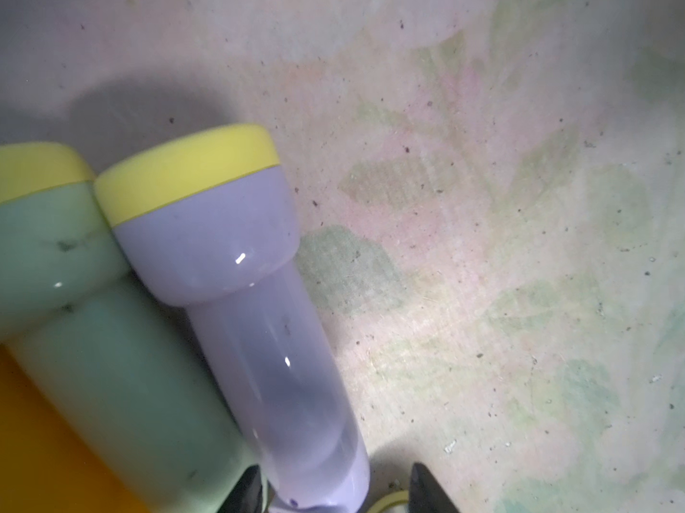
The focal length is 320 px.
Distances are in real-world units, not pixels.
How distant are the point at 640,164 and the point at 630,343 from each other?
3.11 inches

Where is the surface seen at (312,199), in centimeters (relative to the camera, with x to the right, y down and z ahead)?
(-1.1, -1.8, 11.6)

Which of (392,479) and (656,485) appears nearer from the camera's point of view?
(392,479)

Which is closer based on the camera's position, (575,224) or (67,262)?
(67,262)

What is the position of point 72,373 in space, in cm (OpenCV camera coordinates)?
(-6.6, 2.7, 7.6)

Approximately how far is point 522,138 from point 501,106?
15mm

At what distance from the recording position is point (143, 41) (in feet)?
0.32

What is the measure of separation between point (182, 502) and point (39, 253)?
0.07 meters

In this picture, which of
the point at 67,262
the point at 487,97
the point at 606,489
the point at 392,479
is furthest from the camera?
the point at 606,489

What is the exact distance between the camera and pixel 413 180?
0.12 m

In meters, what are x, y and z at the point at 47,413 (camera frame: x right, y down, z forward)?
(-0.079, 0.039, 0.081)

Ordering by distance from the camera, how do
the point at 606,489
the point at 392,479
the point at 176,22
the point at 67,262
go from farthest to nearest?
1. the point at 606,489
2. the point at 392,479
3. the point at 176,22
4. the point at 67,262

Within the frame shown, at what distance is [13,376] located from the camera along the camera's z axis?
7.9cm

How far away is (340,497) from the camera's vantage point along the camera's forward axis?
0.322 ft

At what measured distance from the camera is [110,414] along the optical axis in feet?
0.26

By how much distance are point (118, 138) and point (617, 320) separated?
214 millimetres

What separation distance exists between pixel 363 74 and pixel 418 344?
0.319 feet

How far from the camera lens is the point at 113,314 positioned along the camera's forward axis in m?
0.08

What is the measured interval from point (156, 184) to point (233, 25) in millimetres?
60

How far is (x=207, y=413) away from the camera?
0.09 meters

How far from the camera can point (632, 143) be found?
5.41 inches

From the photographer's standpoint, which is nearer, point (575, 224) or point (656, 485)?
point (575, 224)

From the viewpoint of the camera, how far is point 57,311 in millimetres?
74
